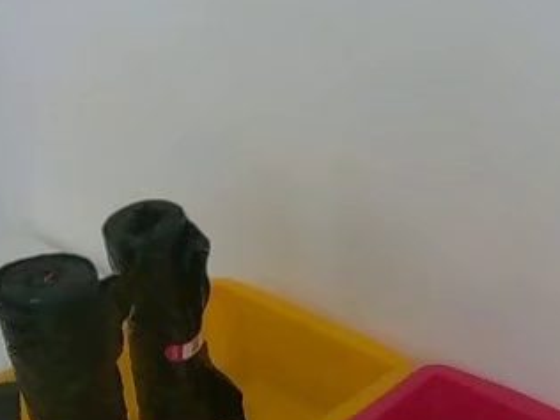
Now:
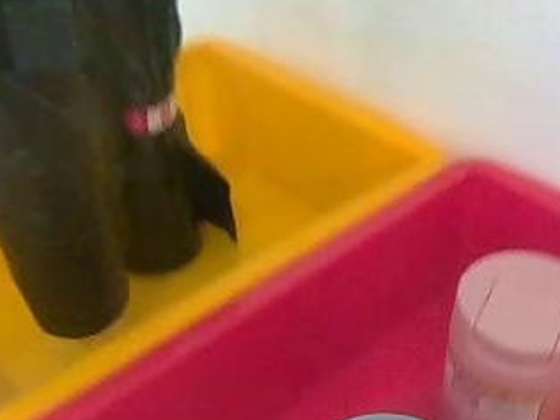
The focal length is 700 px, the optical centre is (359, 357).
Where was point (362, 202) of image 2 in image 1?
[350, 405]
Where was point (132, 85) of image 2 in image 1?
[172, 328]
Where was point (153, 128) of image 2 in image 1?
[186, 356]
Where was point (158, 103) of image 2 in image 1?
[191, 340]
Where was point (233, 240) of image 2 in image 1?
out of view
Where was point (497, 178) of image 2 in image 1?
[452, 379]
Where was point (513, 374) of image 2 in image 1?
out of view
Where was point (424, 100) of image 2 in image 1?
[392, 321]
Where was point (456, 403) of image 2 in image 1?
out of view
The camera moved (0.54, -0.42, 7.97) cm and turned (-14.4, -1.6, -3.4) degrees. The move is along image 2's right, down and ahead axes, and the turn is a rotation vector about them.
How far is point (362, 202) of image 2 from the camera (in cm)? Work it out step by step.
Match in image 1: (350, 405)
Lens distortion: small
Without the rotation = (350, 405) rotated by (14.4, 1.6, 3.4) degrees = (372, 228)
Shift in y = 228 - 202 = 26 px
Pixels from centre = 228 - 357 = -129 px
Depth = (focal length * move down - pixels from centre * move ahead) / shift = (700 * (-0.42) - (-129) * 7.97) / 26 = (-294 - (-1028.13)) / 26 = 734.13 / 26 = 28.2 cm
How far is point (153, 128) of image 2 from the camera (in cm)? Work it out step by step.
Match in image 1: (186, 356)
Lens distortion: small
Without the rotation = (186, 356) rotated by (14.4, 1.6, 3.4) degrees = (207, 167)
Shift in x = 207 - 153 = 54 px
Pixels from centre = 207 - 359 = -152 px
Depth = (focal length * move right - pixels from centre * move ahead) / shift = (700 * 0.54 - (-152) * 7.97) / 54 = (378 - (-1211.44)) / 54 = 1589.44 / 54 = 29.4 cm
